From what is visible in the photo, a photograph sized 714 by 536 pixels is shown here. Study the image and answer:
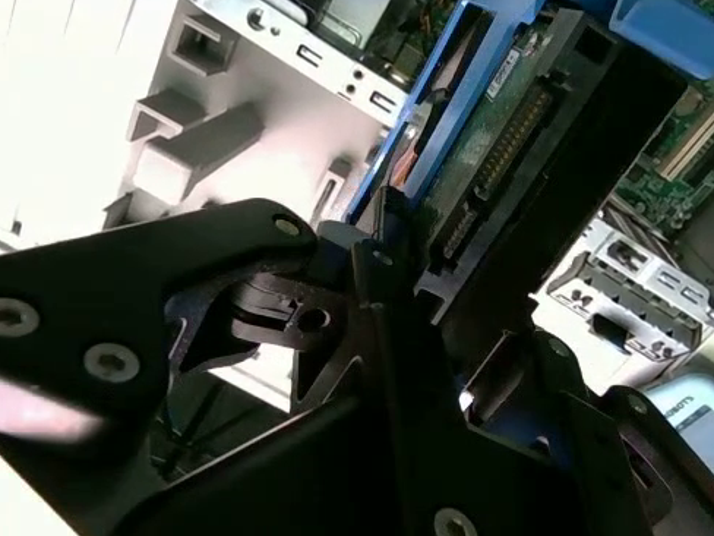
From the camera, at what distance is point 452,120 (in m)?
0.15

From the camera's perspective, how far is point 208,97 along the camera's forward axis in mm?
445

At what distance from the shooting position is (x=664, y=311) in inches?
13.06

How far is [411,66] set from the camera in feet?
1.31

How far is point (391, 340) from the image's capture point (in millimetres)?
92

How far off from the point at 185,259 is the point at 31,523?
41 millimetres

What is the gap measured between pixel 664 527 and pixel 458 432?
0.05 meters

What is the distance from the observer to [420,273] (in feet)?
0.42

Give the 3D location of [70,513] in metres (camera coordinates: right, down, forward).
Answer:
(-0.031, 0.027, 0.064)

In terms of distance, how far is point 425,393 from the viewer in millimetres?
85

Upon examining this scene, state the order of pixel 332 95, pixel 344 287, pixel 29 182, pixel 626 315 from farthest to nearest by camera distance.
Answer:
1. pixel 29 182
2. pixel 332 95
3. pixel 626 315
4. pixel 344 287

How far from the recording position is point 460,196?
0.13 metres

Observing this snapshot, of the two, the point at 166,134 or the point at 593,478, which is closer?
the point at 593,478

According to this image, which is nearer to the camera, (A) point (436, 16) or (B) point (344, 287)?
(B) point (344, 287)

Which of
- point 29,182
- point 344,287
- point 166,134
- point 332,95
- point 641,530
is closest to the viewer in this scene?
point 641,530

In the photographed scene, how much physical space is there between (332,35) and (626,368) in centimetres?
38.8

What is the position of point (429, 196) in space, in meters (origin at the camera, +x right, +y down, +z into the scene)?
(0.019, -0.018, 0.151)

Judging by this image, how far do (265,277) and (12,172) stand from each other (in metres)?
0.49

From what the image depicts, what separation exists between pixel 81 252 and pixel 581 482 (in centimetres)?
8.0

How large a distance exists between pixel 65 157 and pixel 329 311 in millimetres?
458

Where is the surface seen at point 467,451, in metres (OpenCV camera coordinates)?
(0.015, 0.025, 0.078)

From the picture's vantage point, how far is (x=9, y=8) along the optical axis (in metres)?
0.45

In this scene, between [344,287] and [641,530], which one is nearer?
[641,530]
